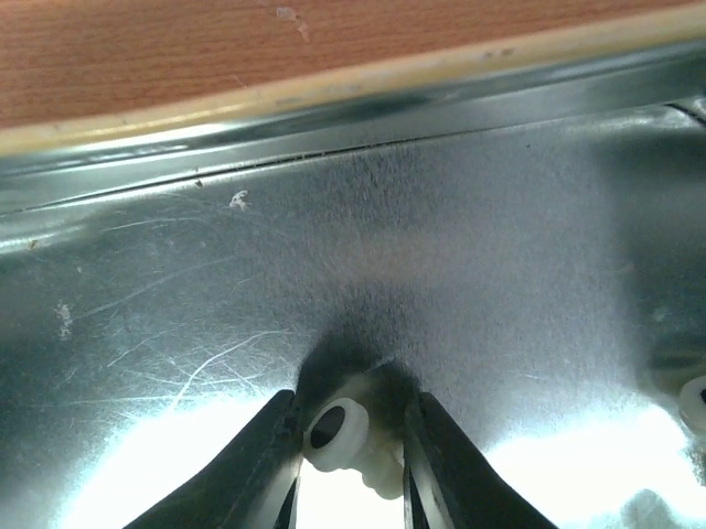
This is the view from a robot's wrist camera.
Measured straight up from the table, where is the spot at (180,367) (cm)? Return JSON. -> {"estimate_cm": 0.0}
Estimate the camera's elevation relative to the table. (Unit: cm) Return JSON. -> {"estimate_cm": 9.4}
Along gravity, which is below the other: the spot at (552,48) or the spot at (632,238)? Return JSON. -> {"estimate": "spot at (632,238)"}
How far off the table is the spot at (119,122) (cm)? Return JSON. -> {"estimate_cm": 5.4}
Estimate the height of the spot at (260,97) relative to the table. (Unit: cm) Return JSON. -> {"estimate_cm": 5.4}
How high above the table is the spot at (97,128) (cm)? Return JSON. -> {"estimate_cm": 5.4}
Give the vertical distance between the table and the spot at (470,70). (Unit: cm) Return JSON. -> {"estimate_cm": 5.3}
